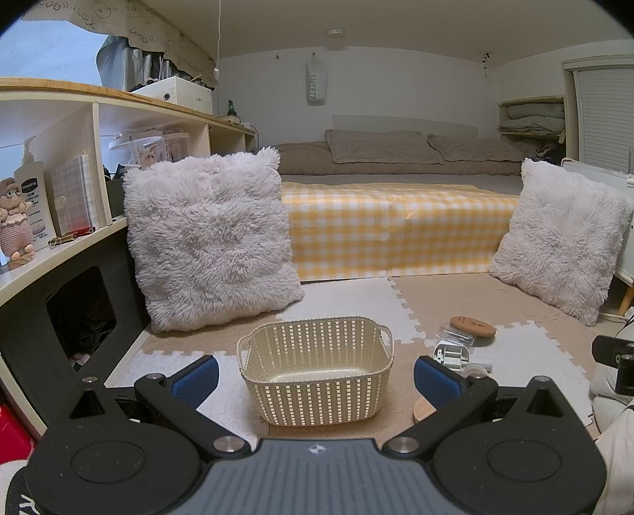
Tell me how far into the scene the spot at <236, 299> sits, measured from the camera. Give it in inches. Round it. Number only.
23
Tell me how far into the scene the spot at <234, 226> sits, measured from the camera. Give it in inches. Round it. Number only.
22
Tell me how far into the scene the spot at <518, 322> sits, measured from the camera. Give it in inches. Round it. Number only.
21
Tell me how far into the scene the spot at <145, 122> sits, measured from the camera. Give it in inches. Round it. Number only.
25
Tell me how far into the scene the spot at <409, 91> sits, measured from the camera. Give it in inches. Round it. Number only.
69
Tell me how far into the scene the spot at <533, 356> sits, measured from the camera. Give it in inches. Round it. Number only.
17
